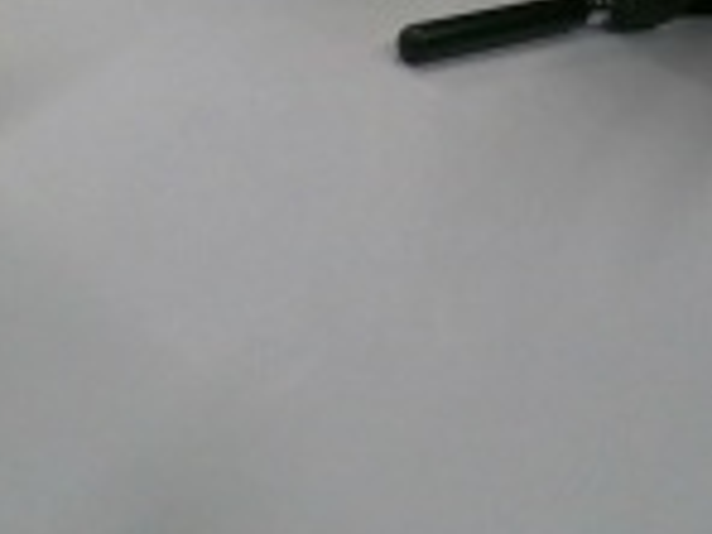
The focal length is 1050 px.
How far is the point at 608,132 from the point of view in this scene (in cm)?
32.5

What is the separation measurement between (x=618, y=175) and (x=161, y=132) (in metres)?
0.132

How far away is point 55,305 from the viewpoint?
8.95 inches

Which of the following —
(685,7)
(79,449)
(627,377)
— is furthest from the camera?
(685,7)

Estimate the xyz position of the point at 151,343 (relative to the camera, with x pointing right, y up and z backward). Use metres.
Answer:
(-0.045, -0.017, -0.227)

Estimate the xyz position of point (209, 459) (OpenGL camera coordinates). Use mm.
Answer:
(-30, -38, -209)

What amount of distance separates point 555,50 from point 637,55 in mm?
30

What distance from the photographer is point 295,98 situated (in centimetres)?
30.4

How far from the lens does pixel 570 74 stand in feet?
1.129

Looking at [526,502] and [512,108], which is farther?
[512,108]

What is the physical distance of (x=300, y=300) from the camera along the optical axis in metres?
0.246

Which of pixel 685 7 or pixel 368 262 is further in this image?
pixel 685 7

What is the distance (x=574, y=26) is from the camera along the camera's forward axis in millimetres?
365

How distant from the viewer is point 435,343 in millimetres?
247

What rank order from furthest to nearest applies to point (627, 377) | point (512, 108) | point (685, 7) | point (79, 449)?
point (685, 7), point (512, 108), point (627, 377), point (79, 449)

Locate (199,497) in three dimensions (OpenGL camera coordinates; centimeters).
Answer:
(-3.1, -4.5, -20.3)

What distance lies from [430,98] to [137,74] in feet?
0.290

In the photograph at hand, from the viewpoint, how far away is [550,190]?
0.299 metres

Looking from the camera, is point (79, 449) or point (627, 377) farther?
point (627, 377)

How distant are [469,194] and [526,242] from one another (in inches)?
0.83

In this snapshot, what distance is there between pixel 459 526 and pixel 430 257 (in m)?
0.077

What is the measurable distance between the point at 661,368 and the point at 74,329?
0.452 ft

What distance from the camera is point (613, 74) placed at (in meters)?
0.350
